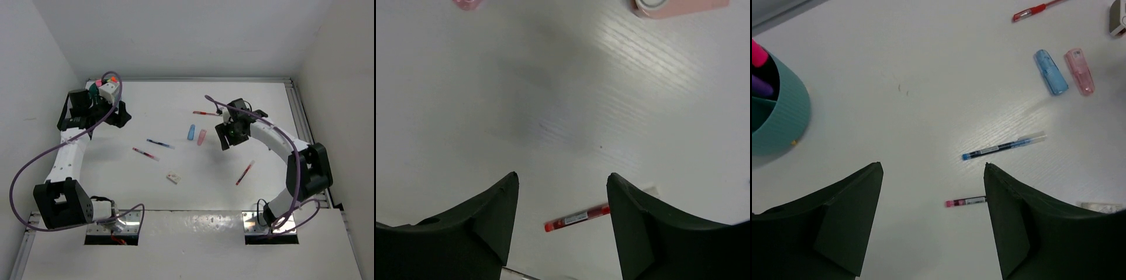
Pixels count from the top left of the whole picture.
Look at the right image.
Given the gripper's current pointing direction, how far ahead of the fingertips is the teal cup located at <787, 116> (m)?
0.135 m
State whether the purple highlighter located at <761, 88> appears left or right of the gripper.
left
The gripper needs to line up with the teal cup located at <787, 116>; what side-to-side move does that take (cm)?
19.4 cm left
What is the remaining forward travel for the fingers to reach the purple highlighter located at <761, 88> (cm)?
13.6 cm
